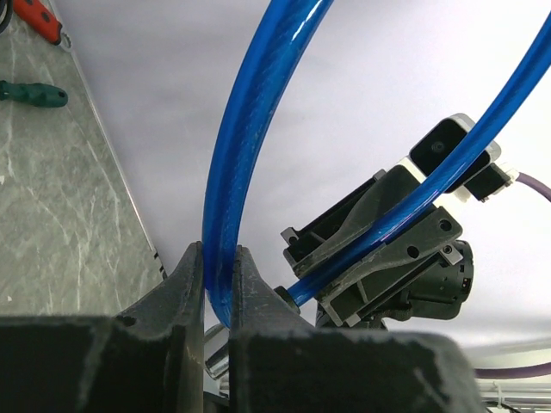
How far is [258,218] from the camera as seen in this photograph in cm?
63.9

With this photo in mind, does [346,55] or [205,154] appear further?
[205,154]

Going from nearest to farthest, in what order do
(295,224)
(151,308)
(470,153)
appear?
(151,308), (470,153), (295,224)

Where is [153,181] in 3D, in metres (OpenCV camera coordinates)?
(-0.209, -0.044, 0.621)

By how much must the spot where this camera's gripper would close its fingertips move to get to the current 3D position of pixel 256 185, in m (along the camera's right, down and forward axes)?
(-0.012, -0.053, 0.463)

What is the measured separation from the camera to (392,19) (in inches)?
19.24

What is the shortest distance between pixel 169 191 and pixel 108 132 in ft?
0.450

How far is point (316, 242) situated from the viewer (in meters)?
0.254

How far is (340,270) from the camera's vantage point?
7.67 inches

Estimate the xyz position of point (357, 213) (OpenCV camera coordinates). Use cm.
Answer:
(4.8, 0.4, 22.8)

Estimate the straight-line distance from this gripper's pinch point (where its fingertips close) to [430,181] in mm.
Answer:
135

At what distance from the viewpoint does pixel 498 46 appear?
0.493 m

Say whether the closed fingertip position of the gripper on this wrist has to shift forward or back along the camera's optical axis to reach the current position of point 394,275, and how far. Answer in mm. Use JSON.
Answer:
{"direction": "forward", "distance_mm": 100}

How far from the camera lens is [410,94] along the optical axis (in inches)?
20.76

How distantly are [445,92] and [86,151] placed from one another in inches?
19.62

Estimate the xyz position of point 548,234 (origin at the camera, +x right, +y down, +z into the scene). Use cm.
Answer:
(41.2, 4.2, 60.0)

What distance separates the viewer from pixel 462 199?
0.277 m

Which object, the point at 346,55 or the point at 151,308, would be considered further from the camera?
the point at 346,55

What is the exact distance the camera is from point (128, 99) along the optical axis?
0.562 meters

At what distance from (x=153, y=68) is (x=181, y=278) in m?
0.516

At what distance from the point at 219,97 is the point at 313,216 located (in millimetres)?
244

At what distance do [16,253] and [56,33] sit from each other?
28.4cm

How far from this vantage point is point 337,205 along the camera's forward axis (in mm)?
274

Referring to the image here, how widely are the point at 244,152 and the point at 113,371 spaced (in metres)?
0.073

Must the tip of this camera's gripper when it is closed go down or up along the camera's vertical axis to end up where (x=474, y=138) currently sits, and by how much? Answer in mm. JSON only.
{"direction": "up", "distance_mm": 54}

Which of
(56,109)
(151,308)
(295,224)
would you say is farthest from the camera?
(295,224)

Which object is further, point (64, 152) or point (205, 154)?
point (205, 154)
